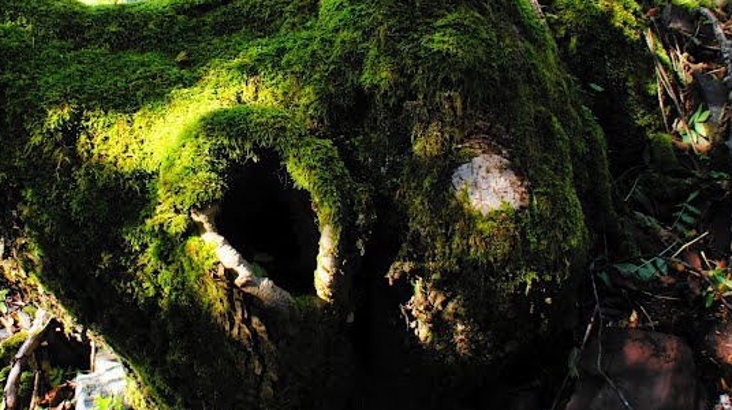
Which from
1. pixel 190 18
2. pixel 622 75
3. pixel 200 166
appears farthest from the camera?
pixel 622 75

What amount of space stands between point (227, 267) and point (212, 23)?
1269 mm

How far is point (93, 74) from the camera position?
2.52 m

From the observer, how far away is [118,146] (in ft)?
7.69

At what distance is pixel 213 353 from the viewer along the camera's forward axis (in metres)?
2.17

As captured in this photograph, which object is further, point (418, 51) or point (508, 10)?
point (508, 10)

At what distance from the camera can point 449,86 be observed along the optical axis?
234 centimetres

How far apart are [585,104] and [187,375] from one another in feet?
6.94

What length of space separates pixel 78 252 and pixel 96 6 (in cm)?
115

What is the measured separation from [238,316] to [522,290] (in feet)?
2.77

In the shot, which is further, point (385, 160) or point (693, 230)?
point (693, 230)

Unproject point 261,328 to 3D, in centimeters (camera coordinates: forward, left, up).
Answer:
(205, 31, -36)

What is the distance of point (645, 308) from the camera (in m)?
2.62

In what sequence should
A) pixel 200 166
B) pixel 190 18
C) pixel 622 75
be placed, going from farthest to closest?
pixel 622 75 > pixel 190 18 > pixel 200 166

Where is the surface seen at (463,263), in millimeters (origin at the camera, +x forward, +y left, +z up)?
(2174, -284, -172)

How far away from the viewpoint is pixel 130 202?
2283mm

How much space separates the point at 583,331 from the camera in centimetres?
251

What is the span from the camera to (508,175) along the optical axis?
89.0 inches

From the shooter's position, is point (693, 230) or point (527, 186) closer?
point (527, 186)

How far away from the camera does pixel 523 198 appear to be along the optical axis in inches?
88.1

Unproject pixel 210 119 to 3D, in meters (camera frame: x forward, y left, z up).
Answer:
(2.21, 0.50, 0.28)

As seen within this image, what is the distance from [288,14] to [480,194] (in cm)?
112

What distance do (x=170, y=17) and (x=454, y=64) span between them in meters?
1.26
